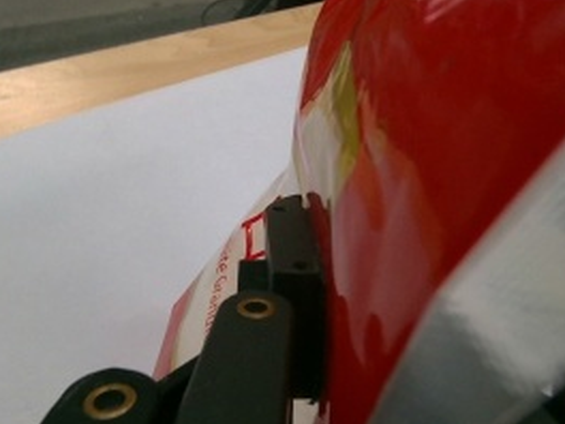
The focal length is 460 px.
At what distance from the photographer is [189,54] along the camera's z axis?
405 mm

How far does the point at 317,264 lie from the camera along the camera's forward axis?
0.289 feet

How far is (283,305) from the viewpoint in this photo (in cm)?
7.6

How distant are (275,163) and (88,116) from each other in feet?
0.41

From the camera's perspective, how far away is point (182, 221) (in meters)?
0.27

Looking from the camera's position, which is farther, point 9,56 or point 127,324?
point 9,56

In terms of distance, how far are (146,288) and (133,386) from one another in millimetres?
181

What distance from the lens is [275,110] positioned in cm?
35.7

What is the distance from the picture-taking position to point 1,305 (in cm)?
20.7

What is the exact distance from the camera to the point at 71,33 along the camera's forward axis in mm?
1500

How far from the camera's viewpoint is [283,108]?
36.3 centimetres

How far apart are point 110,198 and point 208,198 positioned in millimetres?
58

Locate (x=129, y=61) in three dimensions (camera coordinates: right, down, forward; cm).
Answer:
(-12.5, -12.3, 37.5)

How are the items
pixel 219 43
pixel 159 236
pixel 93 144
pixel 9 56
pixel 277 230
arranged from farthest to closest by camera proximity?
pixel 9 56 > pixel 219 43 > pixel 93 144 > pixel 159 236 > pixel 277 230

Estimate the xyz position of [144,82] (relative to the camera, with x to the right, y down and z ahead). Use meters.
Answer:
(-0.110, -0.103, 0.365)

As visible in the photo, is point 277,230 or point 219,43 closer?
point 277,230

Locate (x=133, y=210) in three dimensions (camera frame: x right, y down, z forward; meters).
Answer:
(-0.086, -0.001, 0.262)

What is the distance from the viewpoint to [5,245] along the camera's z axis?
22.6 cm

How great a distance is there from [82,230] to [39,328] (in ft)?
0.19

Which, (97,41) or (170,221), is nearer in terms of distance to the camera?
(170,221)

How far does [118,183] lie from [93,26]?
4.991 ft

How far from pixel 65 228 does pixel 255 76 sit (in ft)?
0.67

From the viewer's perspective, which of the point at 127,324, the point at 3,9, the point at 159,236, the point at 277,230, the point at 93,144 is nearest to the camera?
the point at 277,230
